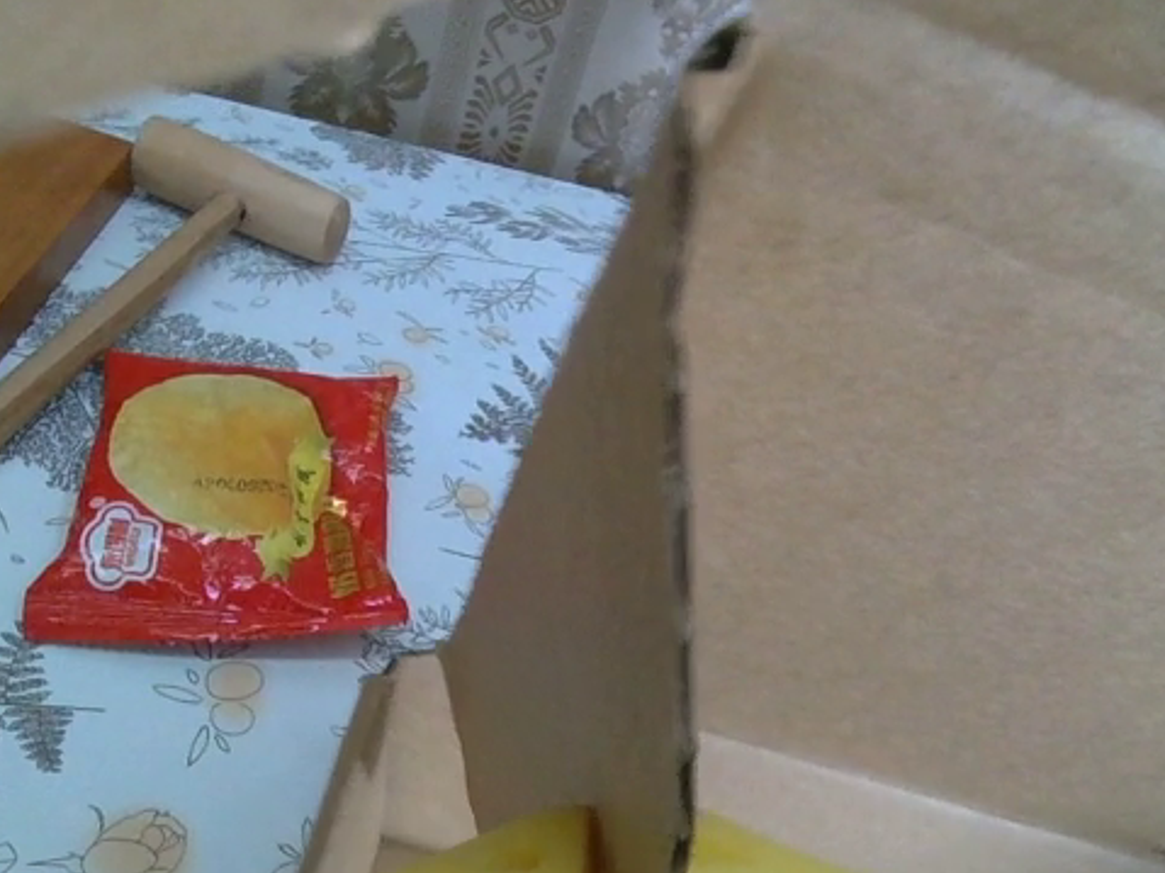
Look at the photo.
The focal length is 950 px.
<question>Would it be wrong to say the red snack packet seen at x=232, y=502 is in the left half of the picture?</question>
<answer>No.</answer>
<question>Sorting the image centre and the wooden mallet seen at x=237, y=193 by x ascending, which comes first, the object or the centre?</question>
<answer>The object.</answer>
